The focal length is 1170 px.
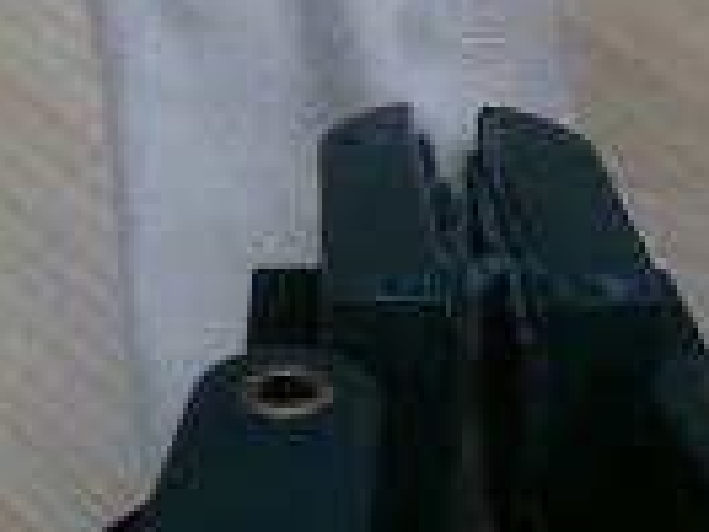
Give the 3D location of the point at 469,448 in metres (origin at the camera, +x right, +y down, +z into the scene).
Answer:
(0.009, 0.014, 0.096)

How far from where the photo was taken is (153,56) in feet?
0.439

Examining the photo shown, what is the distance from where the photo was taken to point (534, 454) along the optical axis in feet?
0.267

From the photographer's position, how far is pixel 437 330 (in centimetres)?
7.9

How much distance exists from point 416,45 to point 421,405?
4.7cm

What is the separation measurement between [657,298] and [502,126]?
0.096ft

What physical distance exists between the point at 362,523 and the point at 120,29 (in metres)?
0.091

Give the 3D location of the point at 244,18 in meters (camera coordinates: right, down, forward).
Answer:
(-0.013, -0.028, 0.132)

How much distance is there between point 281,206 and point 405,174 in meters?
0.032

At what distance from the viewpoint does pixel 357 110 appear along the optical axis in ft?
0.384

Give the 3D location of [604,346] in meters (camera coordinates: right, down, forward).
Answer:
(0.016, 0.005, 0.078)

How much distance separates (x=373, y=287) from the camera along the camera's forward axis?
3.15 inches

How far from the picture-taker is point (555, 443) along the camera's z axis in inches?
3.17

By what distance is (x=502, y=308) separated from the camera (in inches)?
3.43

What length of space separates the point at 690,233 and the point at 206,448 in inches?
5.34

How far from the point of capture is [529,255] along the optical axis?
0.279 ft

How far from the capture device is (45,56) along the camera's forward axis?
0.213 m
